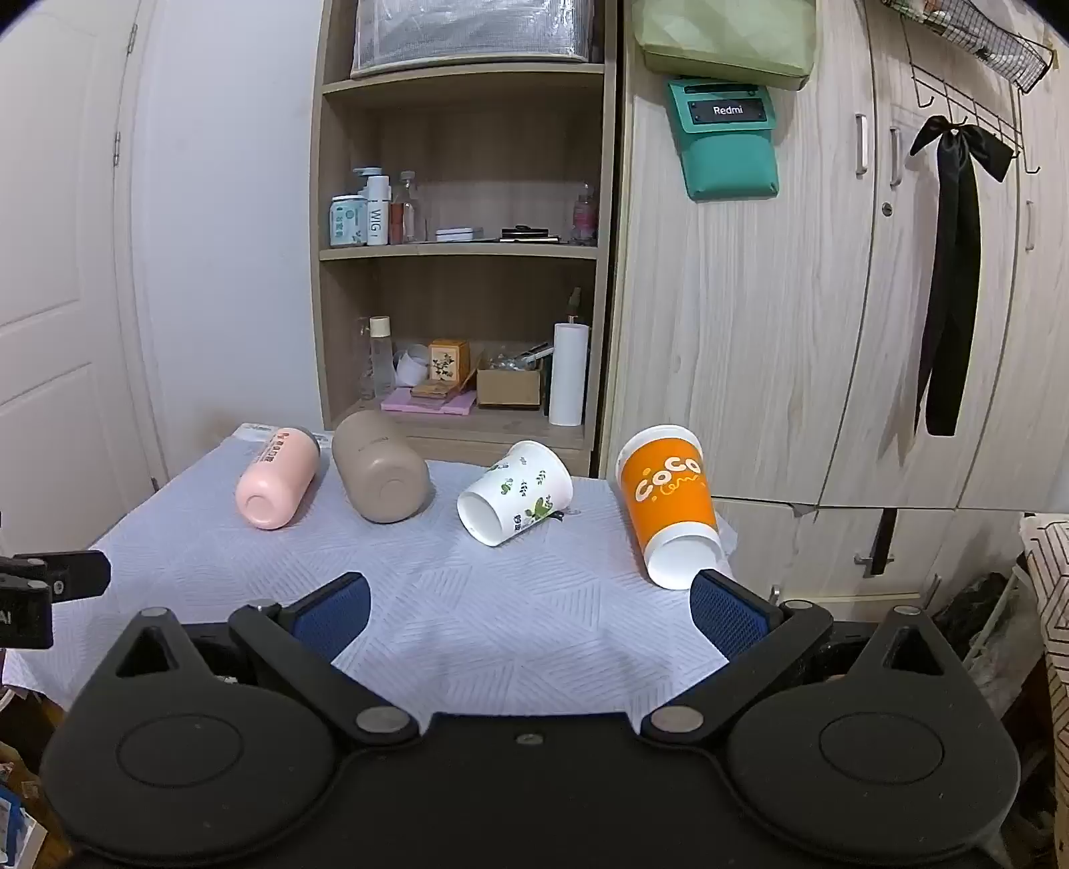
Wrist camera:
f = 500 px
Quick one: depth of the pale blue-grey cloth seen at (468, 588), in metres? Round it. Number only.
0.37
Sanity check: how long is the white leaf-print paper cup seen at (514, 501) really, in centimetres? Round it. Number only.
10
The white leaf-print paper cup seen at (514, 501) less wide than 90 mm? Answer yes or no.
yes
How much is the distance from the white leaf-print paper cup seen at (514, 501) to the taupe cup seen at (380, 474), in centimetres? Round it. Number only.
12
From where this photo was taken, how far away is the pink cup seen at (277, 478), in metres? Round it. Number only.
0.40
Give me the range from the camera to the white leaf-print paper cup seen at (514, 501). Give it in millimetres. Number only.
404
